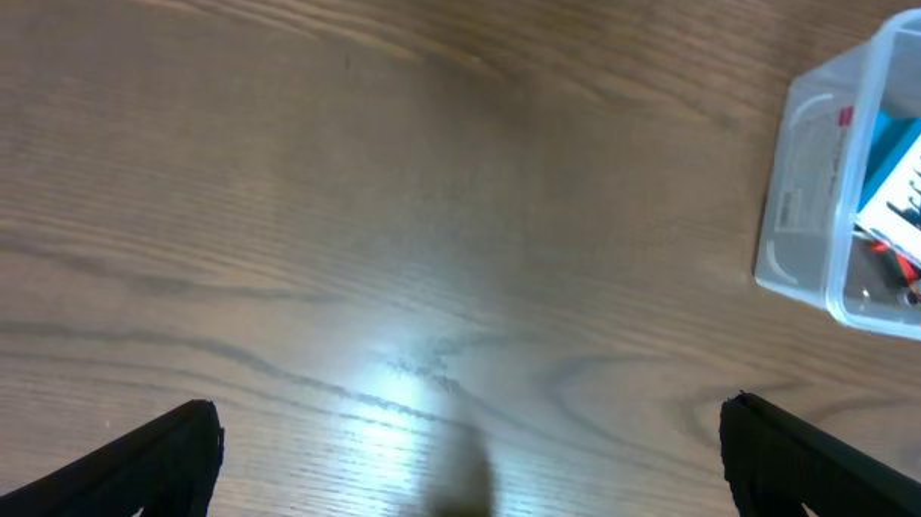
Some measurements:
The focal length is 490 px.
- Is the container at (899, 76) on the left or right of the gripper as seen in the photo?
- right
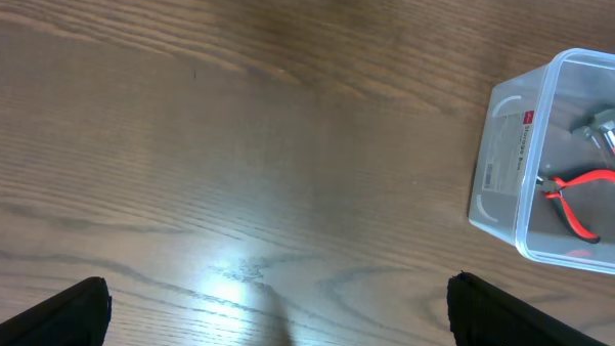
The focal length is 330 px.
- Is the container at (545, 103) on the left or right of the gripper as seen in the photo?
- right
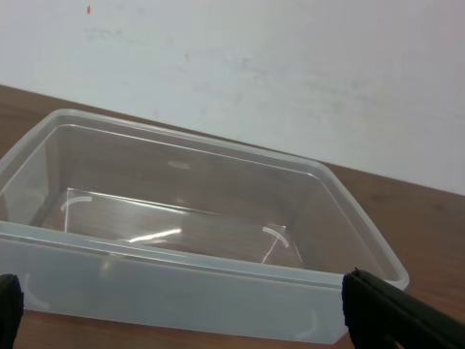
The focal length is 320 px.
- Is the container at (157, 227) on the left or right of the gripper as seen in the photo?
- left
